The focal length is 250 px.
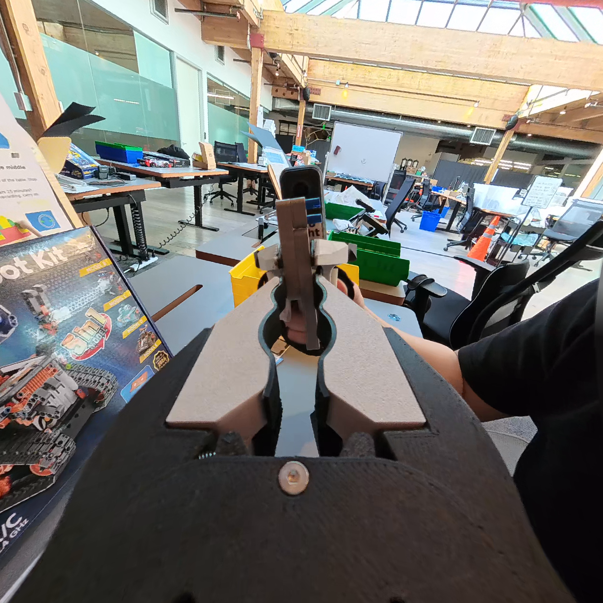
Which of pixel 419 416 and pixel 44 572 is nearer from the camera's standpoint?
pixel 44 572

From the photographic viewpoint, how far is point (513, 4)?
4.315 meters

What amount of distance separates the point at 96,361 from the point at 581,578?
51.9 centimetres

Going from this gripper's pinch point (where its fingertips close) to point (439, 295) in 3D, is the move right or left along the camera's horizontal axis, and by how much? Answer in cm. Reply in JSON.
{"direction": "right", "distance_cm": 52.8}

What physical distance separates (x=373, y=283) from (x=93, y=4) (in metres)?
5.672

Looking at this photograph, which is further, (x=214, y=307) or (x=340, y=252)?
(x=214, y=307)

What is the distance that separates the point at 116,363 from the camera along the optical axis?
1.046 feet

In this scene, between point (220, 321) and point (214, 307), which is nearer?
point (220, 321)

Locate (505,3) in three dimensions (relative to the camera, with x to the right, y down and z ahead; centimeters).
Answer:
(349.7, -510.5, 433.1)

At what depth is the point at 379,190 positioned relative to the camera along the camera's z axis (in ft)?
13.210

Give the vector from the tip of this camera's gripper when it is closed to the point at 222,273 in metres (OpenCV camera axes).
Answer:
(-0.238, -0.072, 0.613)

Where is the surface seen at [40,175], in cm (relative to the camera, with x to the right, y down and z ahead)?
(-34.2, -16.6, 33.2)

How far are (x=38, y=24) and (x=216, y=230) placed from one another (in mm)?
3070

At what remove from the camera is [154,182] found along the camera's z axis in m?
2.041

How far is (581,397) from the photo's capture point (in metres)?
0.250

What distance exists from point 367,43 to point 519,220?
4.381 meters

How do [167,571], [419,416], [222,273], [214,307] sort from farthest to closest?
[222,273]
[214,307]
[419,416]
[167,571]

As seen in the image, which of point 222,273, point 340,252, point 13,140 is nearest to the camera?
point 340,252

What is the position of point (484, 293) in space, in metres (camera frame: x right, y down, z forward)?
(0.698, -0.029, 0.965)

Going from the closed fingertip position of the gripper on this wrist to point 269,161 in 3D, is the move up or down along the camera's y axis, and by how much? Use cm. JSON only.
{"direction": "up", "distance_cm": 66.7}

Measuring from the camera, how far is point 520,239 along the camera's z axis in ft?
11.513

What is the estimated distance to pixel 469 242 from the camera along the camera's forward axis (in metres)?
4.334

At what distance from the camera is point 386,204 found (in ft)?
16.371

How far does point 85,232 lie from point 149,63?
20.838ft

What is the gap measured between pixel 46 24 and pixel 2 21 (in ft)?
6.538

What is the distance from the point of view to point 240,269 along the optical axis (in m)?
0.596

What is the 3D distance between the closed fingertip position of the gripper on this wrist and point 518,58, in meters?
6.944
